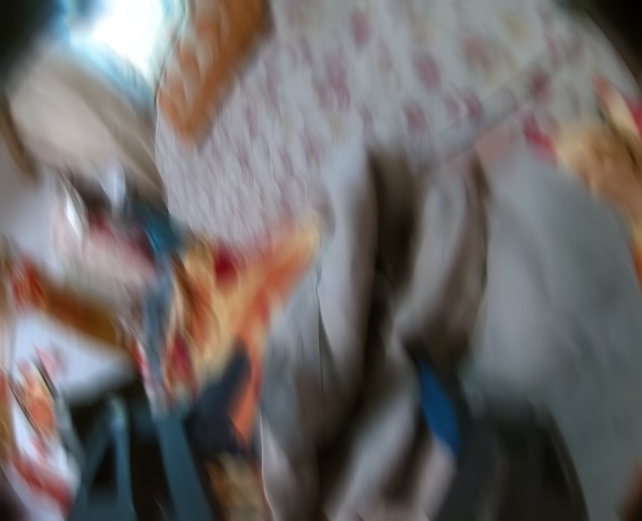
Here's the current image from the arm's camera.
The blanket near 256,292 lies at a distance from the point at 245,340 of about 4.2 inches.
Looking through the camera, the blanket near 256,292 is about 18.4 inches away.
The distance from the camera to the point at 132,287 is 56.2 inches.
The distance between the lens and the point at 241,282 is 23.8 inches.
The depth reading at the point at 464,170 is 5.1 inches.
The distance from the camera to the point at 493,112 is 5.9 inches.
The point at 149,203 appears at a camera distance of 43.9 inches.
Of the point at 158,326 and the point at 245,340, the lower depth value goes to the point at 245,340.
